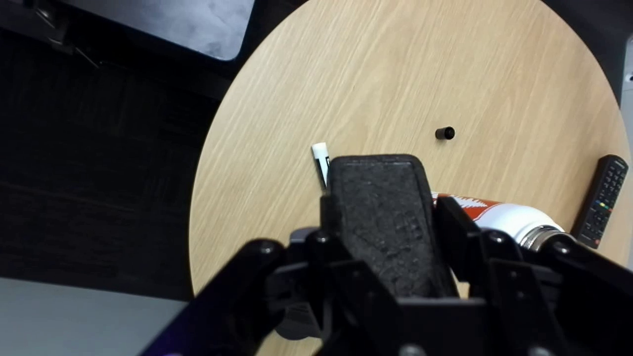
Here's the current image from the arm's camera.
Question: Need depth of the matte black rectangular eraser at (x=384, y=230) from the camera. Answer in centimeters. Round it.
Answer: I'd estimate 16cm.

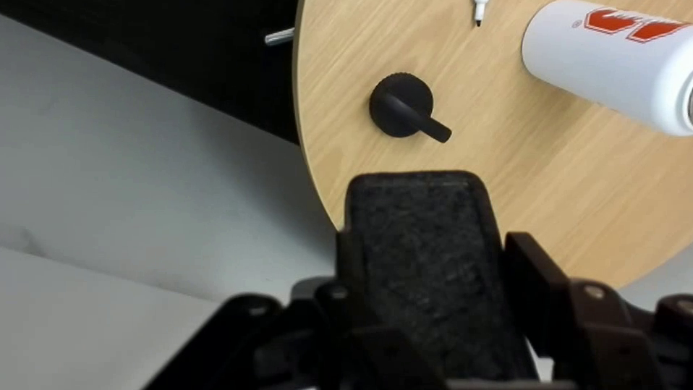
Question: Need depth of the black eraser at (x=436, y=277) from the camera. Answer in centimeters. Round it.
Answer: I'd estimate 16cm.

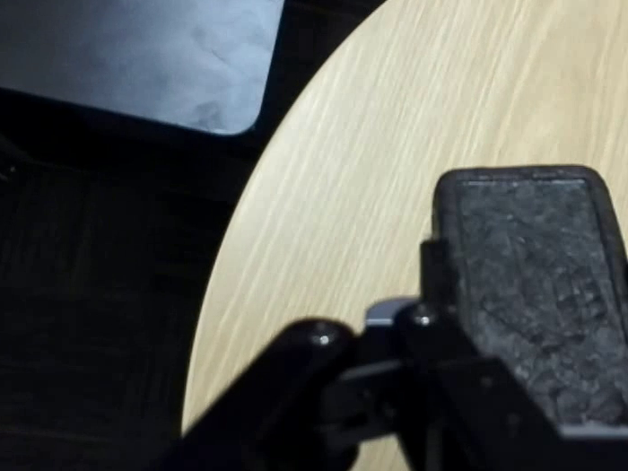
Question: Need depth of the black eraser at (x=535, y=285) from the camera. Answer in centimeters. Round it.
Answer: I'd estimate 15cm.

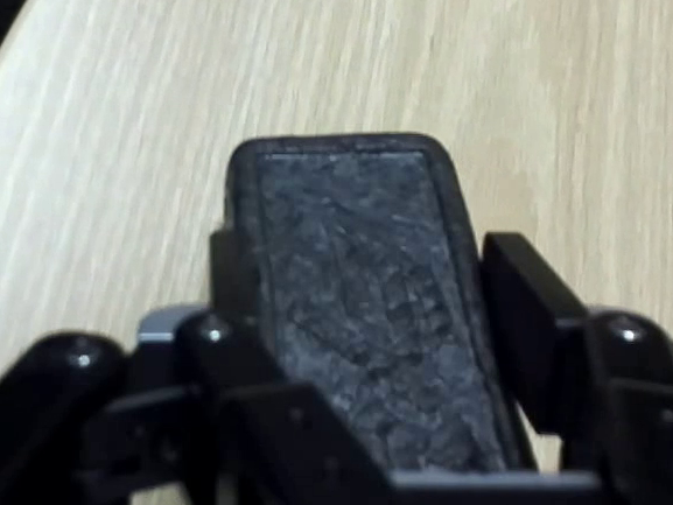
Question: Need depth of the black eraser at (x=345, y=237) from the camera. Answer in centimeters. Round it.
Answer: I'd estimate 16cm.

